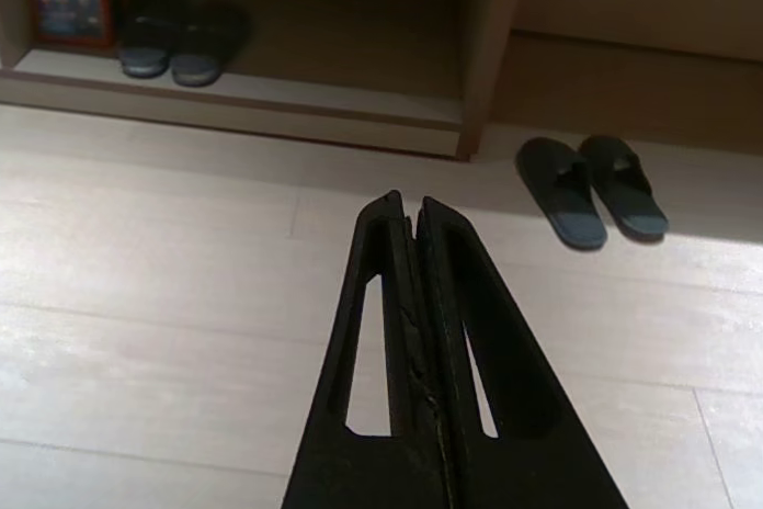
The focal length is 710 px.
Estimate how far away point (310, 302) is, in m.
0.98
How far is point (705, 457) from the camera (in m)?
0.86
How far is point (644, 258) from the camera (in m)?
1.11
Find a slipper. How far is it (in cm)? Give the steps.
Location: (551, 166)
Edges: (541, 208), (588, 179)
Apparent size = sqrt((588 - 541)**2 + (208 - 179)**2) = 55 px
Physical size ~ 9.8 cm
Distance = focal length * physical size / apparent size = 710 * 9.8 / 55 = 126.5 cm
